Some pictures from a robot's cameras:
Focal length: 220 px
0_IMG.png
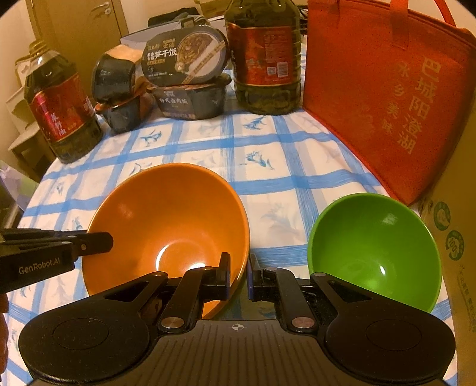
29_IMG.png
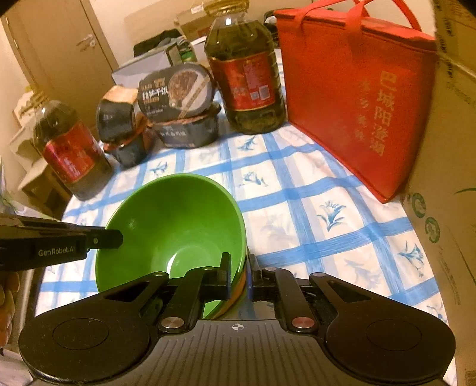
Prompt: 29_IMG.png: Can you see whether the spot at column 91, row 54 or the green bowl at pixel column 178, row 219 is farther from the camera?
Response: the spot at column 91, row 54

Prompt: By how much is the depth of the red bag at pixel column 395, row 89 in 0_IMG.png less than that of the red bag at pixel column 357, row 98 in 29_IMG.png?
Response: 6.8cm

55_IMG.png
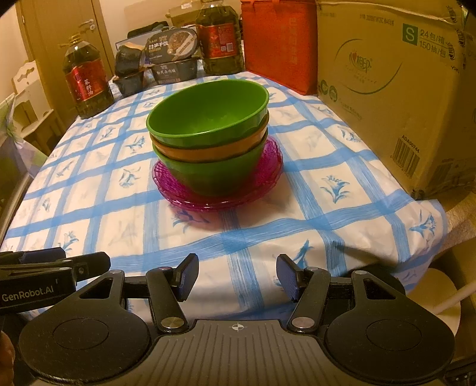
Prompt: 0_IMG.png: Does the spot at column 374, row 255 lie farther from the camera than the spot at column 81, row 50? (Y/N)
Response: N

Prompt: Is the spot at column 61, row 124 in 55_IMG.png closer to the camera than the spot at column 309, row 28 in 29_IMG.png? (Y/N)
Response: N

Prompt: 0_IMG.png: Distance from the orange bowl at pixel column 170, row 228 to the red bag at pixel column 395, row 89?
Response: approx. 33.3cm

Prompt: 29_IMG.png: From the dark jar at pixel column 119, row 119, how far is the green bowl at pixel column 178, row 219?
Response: approx. 41.4cm

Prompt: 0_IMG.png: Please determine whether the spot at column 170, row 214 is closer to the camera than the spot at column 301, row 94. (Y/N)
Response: Y

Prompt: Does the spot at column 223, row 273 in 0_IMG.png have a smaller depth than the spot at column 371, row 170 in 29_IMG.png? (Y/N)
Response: Y

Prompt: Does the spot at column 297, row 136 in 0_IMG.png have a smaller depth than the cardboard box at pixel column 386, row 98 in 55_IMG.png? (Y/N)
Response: N

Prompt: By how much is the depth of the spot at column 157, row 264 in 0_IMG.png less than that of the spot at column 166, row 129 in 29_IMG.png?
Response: 31.2cm

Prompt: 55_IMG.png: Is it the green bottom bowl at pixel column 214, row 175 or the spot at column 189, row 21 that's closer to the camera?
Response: the green bottom bowl at pixel column 214, row 175

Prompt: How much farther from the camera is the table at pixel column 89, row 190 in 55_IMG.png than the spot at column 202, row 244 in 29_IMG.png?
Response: 16.4cm

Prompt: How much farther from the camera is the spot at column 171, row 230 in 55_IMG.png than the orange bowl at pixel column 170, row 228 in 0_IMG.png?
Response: 8.2cm

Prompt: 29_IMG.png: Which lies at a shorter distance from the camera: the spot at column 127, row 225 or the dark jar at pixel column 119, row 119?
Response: the spot at column 127, row 225

